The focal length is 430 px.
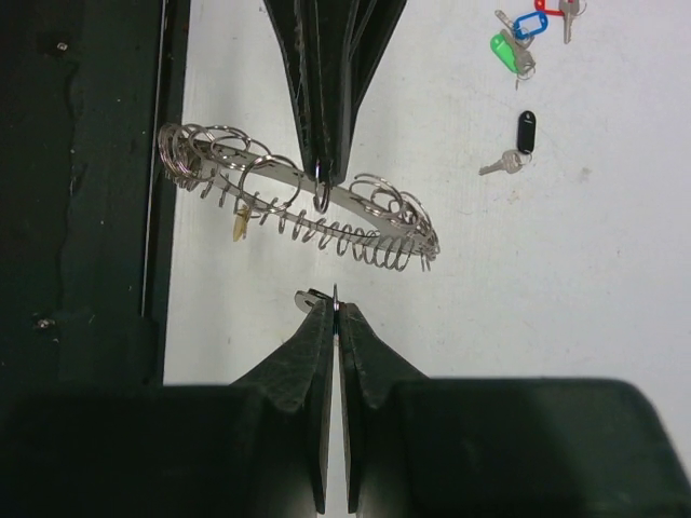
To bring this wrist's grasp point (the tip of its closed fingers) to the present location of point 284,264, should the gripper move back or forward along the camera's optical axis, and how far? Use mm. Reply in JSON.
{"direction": "forward", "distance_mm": 263}

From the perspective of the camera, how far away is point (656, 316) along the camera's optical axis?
509mm

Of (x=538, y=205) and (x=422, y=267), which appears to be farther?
(x=538, y=205)

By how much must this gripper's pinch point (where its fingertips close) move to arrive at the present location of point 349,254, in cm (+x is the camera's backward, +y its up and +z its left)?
(-27.7, 2.2, -0.9)

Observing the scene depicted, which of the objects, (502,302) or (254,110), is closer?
(254,110)

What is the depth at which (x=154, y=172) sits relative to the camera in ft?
1.280

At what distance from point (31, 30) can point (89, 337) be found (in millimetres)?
270

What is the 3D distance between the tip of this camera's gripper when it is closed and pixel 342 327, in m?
0.032

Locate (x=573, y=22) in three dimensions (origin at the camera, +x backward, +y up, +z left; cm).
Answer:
(-48.1, 27.0, -26.4)

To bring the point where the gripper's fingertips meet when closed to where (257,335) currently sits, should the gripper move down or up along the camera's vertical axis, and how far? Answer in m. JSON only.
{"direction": "down", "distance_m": 0.056}

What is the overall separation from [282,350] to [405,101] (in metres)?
0.394

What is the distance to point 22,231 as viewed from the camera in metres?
0.362

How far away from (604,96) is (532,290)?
245 millimetres

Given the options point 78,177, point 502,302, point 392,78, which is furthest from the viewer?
point 502,302

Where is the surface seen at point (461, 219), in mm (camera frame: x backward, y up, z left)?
(-453, 40, -126)

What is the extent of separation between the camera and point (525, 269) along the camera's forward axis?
470 millimetres

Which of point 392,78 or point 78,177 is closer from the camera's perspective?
point 78,177

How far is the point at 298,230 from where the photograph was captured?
0.397 m

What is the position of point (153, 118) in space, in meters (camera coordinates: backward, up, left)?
(-0.388, 0.128, 0.174)

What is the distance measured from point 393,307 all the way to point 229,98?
0.259m

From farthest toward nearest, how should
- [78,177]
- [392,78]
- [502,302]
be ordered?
1. [502,302]
2. [392,78]
3. [78,177]

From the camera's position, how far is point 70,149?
14.57 inches

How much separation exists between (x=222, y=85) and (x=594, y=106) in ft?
1.361

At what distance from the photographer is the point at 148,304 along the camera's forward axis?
38.8 centimetres

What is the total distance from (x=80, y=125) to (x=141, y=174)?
0.213 ft

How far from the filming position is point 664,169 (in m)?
0.510

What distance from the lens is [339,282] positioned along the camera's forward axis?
42.5cm
